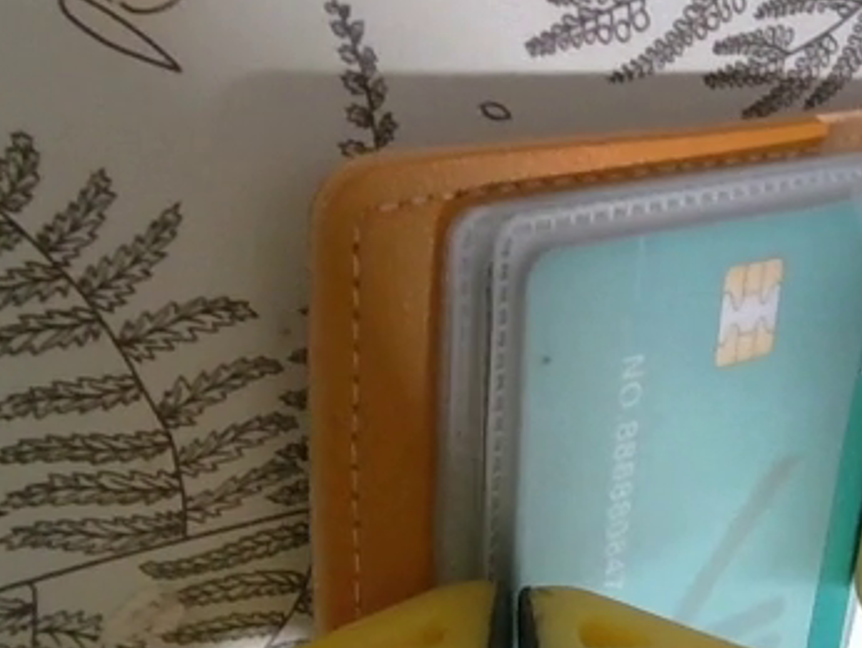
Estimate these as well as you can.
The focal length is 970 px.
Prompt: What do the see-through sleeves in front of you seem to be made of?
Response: Clear plastic

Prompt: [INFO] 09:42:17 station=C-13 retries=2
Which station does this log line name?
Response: C-13

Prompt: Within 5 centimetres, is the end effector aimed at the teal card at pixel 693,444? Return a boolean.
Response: true

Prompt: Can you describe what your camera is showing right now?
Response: An open orange card holder with stitched edges and clear plastic sleeves lies on a pale surface printed with dark fern-like leaves. A teal card with a gold chip sits in one of the sleeves. Two yellow gripper fingertips reach in from the bottom edge of the view.

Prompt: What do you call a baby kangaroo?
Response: A joey

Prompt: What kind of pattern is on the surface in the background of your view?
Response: Dark line drawings of leaves

